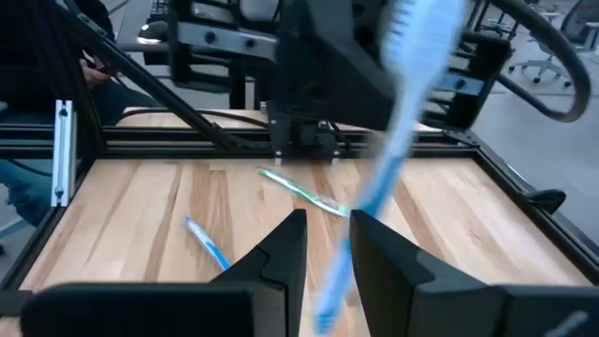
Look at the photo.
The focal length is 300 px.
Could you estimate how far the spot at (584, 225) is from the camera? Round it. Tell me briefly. The depth is 186 cm.
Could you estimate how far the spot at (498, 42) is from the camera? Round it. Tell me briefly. The depth is 17 cm.
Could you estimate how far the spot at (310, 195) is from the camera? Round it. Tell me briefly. The depth is 50 cm.
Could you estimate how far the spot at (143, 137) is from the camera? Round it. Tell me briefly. The depth is 55 cm.
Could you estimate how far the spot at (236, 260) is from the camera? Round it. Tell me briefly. The depth is 39 cm.
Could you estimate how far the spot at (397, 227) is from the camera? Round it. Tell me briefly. The depth is 47 cm.
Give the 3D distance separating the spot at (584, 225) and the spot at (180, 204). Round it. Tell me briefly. About 241 cm apart.
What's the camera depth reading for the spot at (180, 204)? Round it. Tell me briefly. 45 cm.
